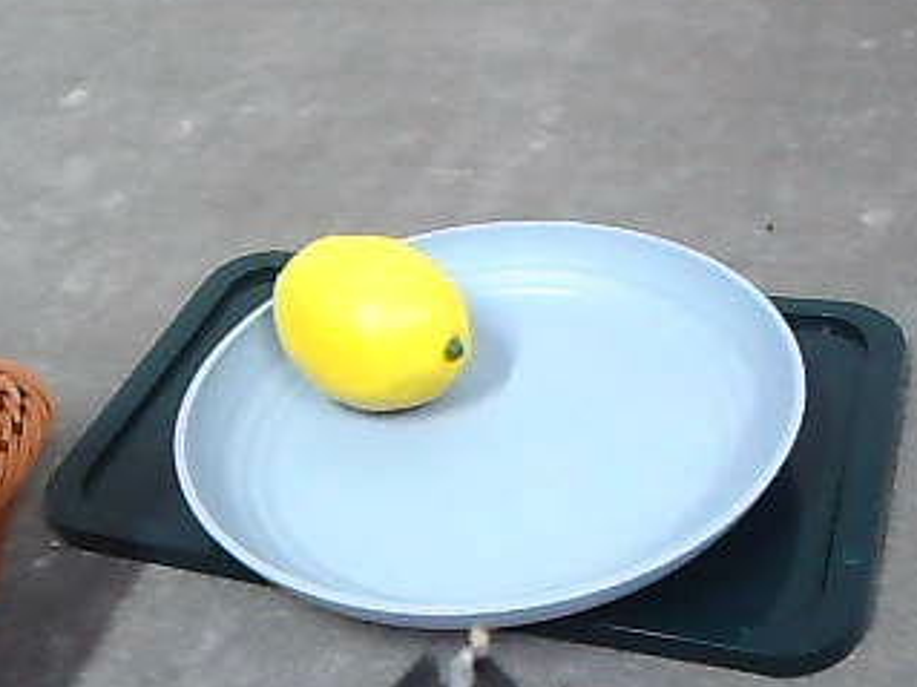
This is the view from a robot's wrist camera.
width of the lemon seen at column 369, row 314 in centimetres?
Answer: about 6.2 centimetres
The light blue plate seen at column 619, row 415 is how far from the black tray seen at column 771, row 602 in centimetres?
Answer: about 8.8 centimetres
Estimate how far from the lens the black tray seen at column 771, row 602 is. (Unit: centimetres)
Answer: about 36.2 centimetres
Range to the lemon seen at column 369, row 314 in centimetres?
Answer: about 40.8 centimetres
